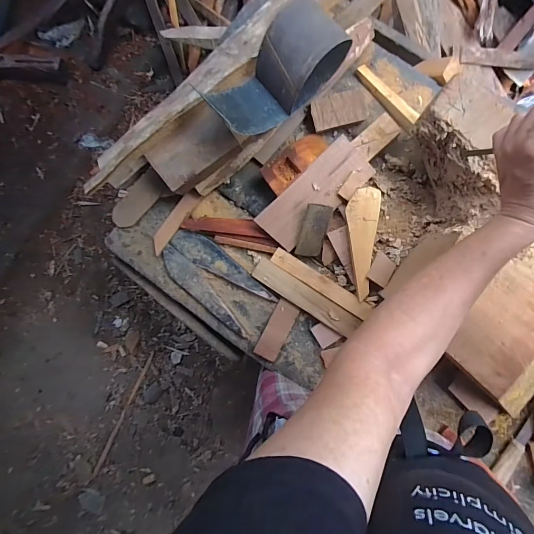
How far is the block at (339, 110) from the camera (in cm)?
63.0
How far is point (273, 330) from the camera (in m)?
0.626
